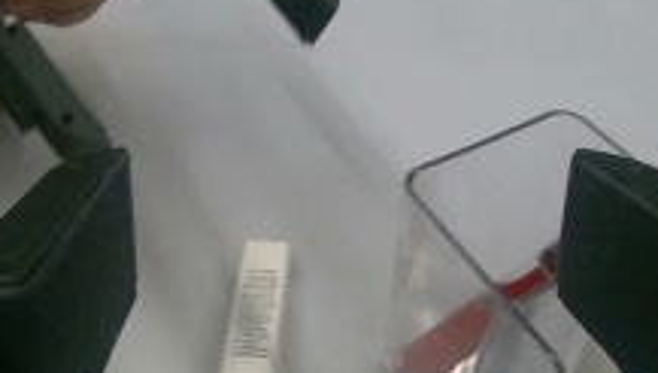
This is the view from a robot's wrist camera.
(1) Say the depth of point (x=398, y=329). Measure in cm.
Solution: It's 22.1 centimetres away.
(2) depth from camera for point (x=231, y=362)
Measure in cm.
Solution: Roughly 23.0 centimetres from the viewpoint.
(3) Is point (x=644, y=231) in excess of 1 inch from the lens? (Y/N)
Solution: Y
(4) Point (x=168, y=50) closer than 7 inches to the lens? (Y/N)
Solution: N
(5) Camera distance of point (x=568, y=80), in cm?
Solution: The depth is 37.7 centimetres.
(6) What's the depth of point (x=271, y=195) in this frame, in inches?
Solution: Approximately 12.3 inches.
